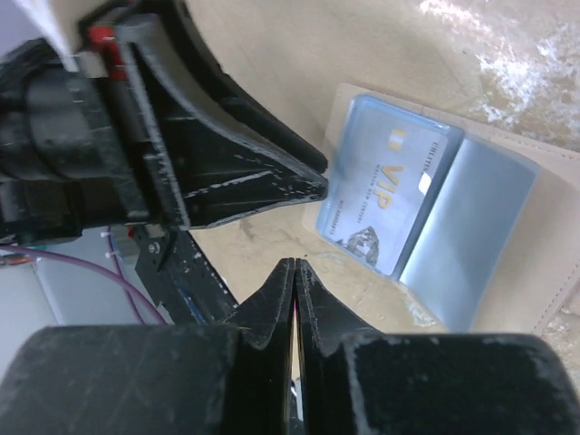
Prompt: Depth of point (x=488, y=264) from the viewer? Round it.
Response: The depth is 19 cm.

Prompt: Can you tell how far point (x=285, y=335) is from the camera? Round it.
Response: Looks like 7 cm.

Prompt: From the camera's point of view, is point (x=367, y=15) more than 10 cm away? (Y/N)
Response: Y

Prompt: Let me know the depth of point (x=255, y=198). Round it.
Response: That's 20 cm.

